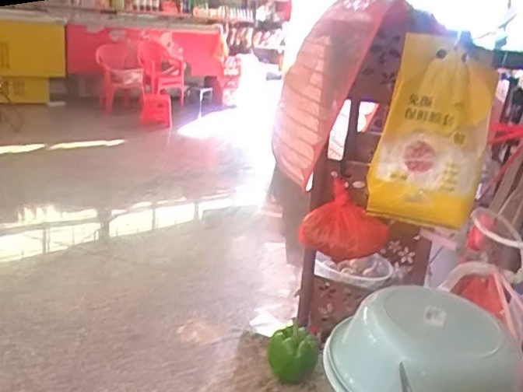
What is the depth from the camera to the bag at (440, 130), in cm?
110.2
